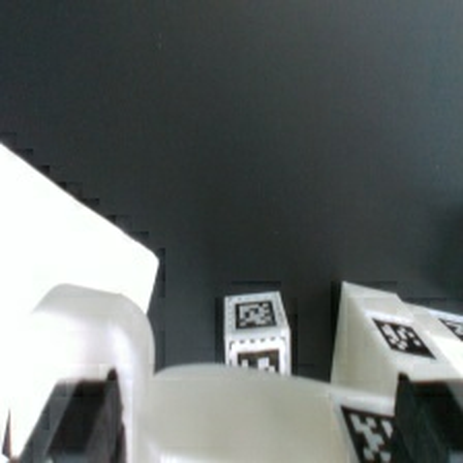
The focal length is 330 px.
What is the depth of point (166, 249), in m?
0.175
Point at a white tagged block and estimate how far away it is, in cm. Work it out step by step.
Pixel: (257, 331)
Edge pixels: (226, 336), (288, 332)
Span in the image = √((288 - 226)² + (336 - 332)²) = 62 px
Physical span ≈ 2.9 cm
Depth = focal length · physical span / span in the image = 330 · 2.9 / 62 = 15.4 cm
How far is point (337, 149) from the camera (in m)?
0.171
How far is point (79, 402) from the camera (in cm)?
7.5
